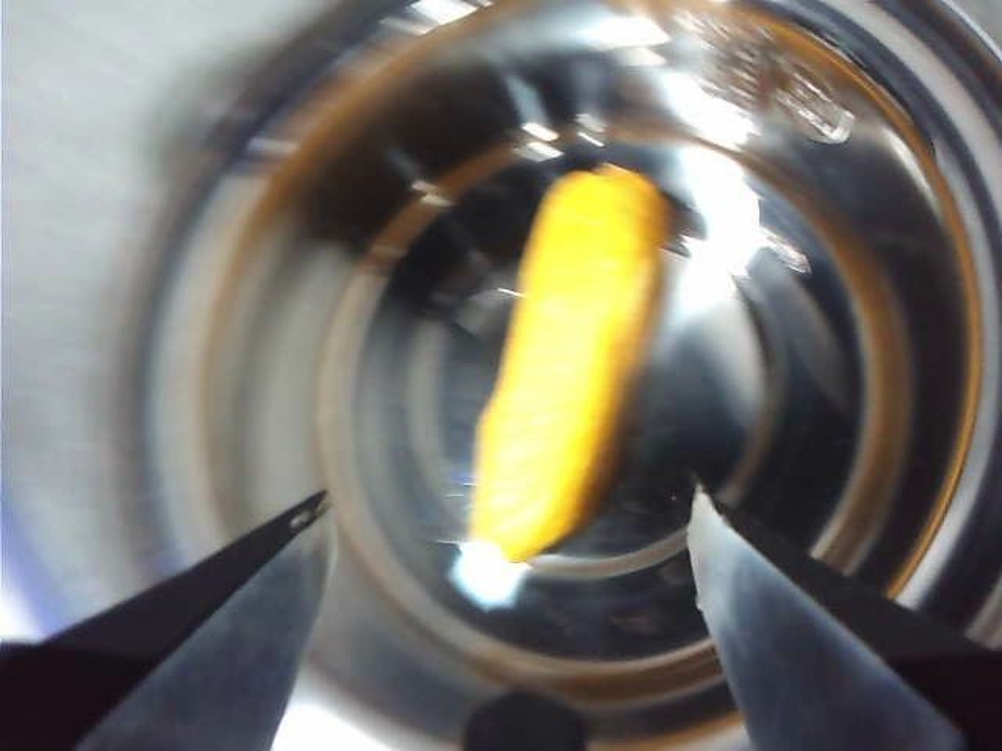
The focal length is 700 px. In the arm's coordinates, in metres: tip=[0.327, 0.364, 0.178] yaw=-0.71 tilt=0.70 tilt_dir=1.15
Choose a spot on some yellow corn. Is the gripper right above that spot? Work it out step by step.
Yellow corn: pixel (567, 365)
Spot straight below the gripper: (569, 535)
Offset right in the picture ≈ 0.001 m
Offset up in the picture ≈ 0.048 m
Picture right, in the arm's axes = (cos(yaw), sin(yaw)) = (cos(-0.71), sin(-0.71)) = (0.758, -0.652)
Picture up, in the arm's axes = (-sin(yaw), cos(yaw)) = (0.652, 0.758)
Move = offset right × picture right + offset up × picture up = 0.001 × (0.758, -0.652) + 0.048 × (0.652, 0.758) = (0.032, 0.036) m
New position = tip + move = (0.327, 0.364) + (0.032, 0.036) = (0.359, 0.400) m
Length of the move = √(0.032² + 0.036²) = 0.048 m
Lined up (within 0.02 m)? 0.048 ≥ 0.02, so no
